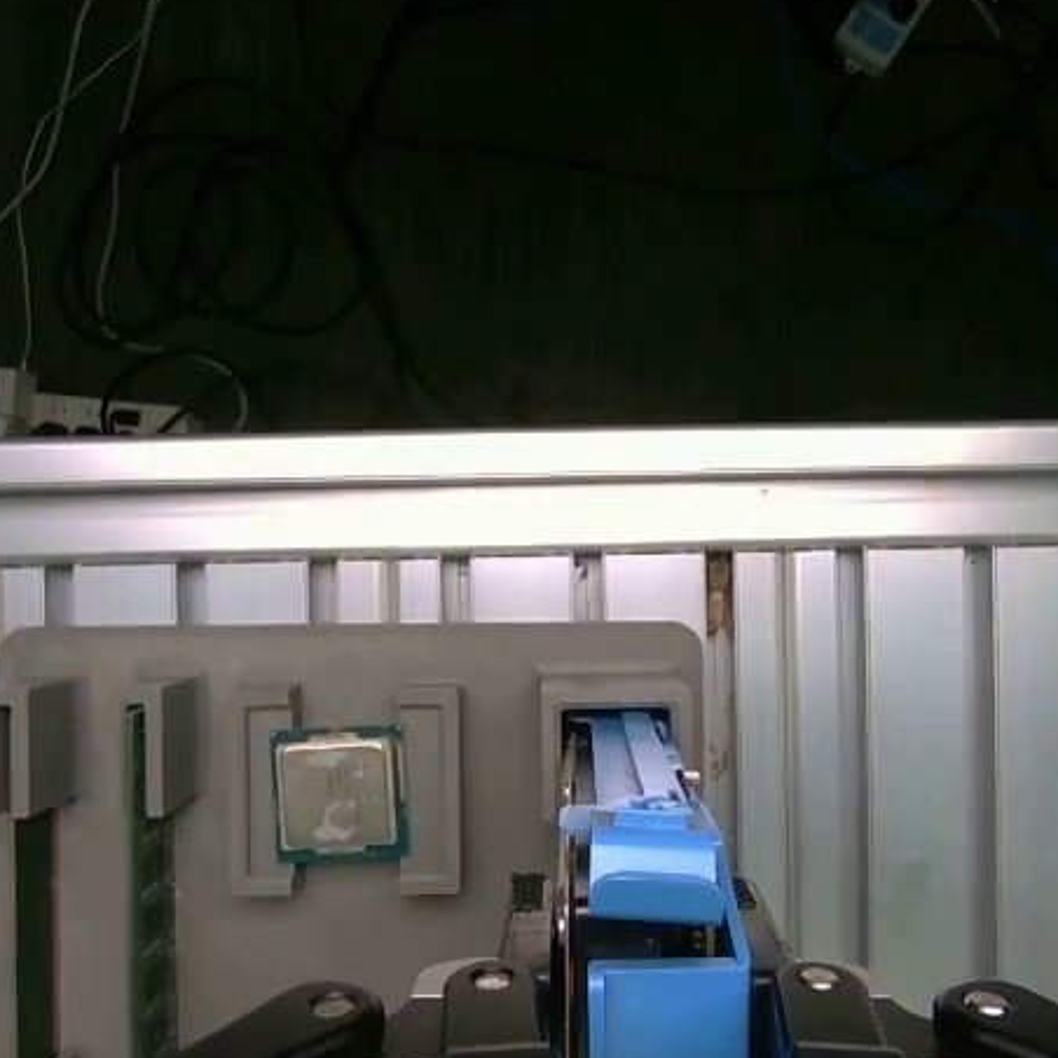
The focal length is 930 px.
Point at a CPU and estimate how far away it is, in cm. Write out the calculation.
Position in the image: (338, 797)
Edges: (275, 797), (404, 791)
Span in the image = sqrt((404 - 275)^2 + (797 - 791)^2) = 129 px
True span ≈ 3.6 cm
Depth = focal length * true span / span in the image = 930 * 3.6 / 129 = 26.0 cm
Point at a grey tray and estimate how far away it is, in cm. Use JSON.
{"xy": [471, 686], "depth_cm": 26.9}
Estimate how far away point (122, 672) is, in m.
0.266
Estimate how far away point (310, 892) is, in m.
0.268
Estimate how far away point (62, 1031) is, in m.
0.266
